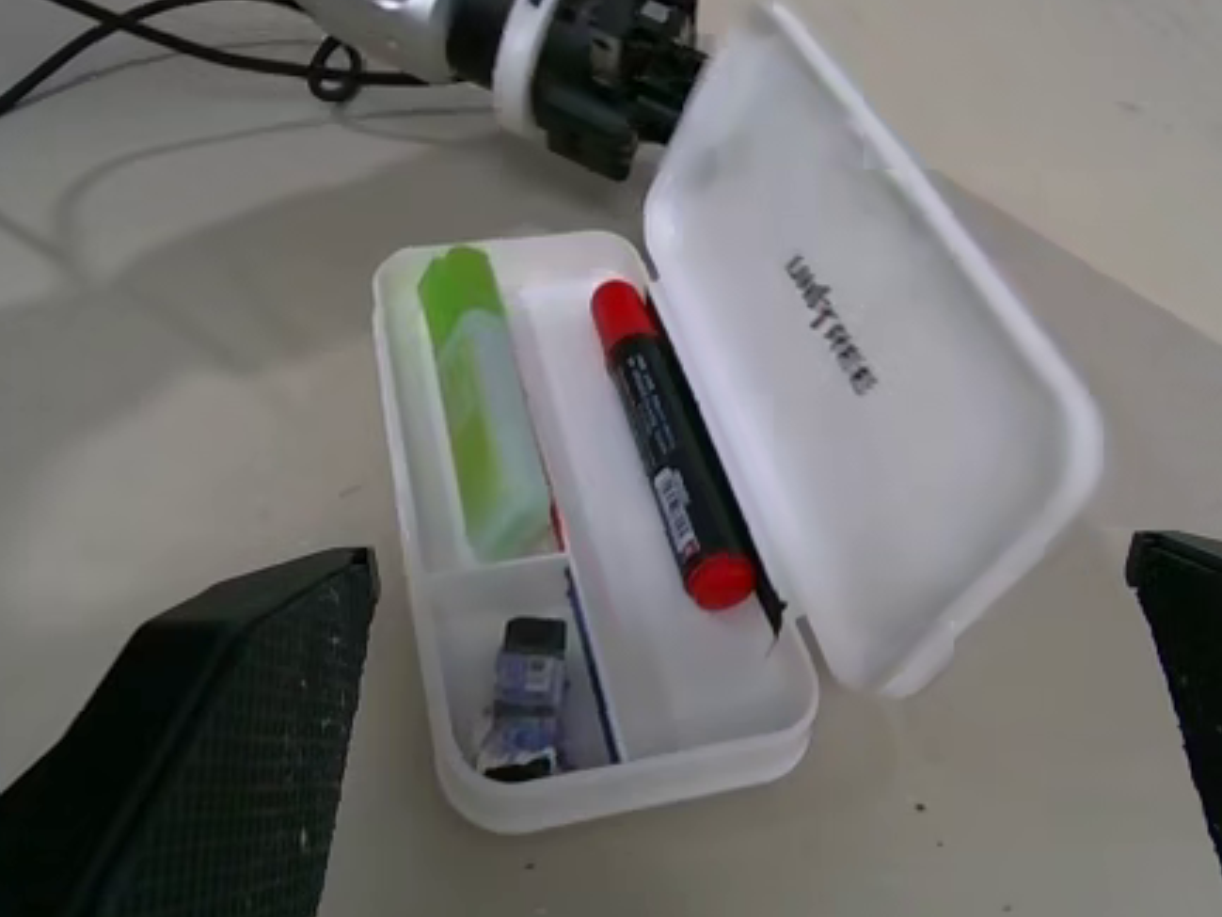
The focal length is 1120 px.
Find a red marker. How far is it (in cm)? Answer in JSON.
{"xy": [675, 444], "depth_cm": 29.4}
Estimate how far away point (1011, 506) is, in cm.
20.1
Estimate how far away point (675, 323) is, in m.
0.32
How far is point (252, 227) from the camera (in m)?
0.38
